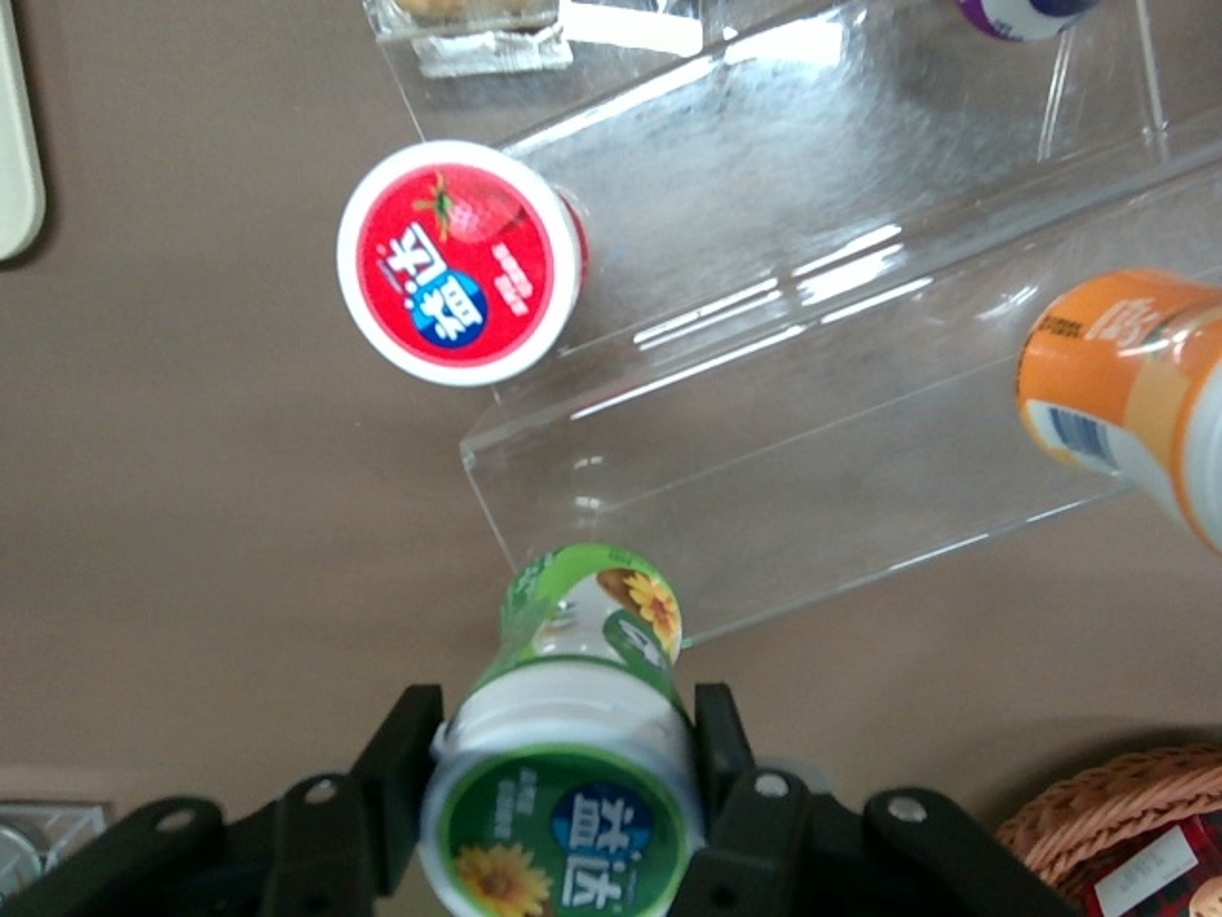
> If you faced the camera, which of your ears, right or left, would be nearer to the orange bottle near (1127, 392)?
left
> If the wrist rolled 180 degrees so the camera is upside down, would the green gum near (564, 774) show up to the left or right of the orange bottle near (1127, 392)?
right
